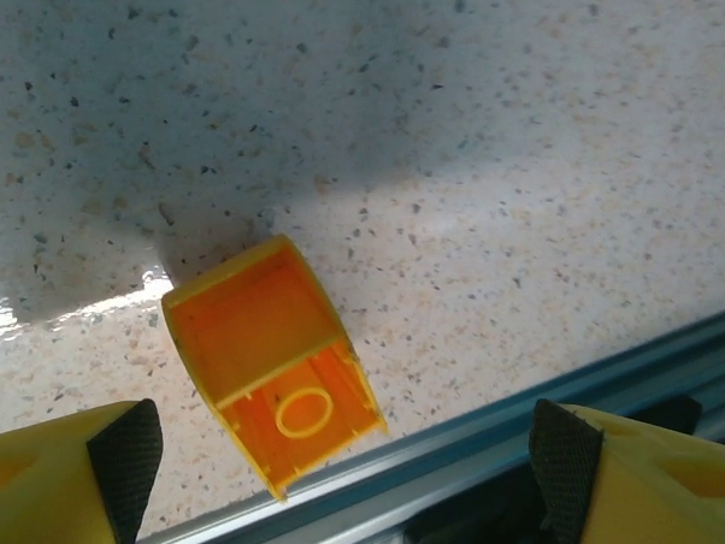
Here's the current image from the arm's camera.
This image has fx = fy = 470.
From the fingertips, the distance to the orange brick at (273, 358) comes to 0.8 inches.
